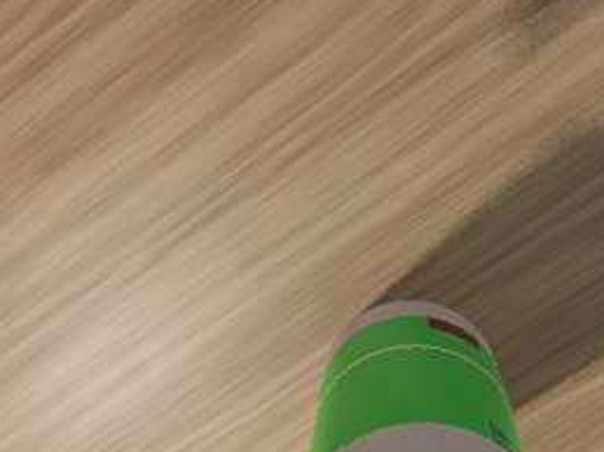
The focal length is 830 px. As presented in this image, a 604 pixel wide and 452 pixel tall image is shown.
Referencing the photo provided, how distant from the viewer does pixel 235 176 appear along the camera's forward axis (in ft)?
0.91

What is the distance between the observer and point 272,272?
0.28 m

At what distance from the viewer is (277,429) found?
299 mm

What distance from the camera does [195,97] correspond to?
0.893 ft

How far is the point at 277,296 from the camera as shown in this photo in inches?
11.26

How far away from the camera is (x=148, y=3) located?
267 millimetres
